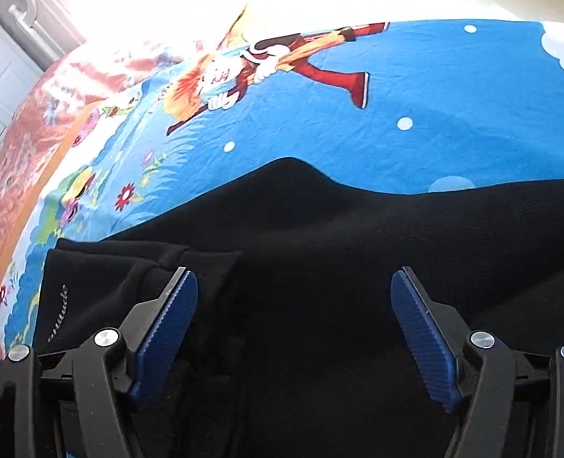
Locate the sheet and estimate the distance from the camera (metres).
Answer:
(451,102), 0.217 metres

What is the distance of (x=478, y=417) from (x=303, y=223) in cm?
16.2

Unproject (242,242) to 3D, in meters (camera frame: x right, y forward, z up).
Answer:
(-0.027, 0.226, -0.010)

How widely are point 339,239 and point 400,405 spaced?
98mm

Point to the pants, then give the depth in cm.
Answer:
(345, 290), 17.6 cm

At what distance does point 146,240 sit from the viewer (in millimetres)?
267

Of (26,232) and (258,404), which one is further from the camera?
(26,232)

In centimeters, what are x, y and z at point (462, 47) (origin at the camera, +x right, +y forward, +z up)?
(16.8, 23.6, 16.4)

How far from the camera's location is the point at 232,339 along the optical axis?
0.625ft

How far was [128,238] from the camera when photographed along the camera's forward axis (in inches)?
11.07

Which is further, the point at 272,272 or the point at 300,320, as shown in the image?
the point at 272,272

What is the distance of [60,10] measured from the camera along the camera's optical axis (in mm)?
905

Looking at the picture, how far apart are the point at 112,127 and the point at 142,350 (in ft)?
1.932

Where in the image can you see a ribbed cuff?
(185, 263)

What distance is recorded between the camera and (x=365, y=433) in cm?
13.4

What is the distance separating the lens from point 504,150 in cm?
18.2

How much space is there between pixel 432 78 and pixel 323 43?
0.149 metres

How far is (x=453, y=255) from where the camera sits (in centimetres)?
15.1

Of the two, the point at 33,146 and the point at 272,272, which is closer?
the point at 272,272

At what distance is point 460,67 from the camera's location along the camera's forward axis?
0.228 m
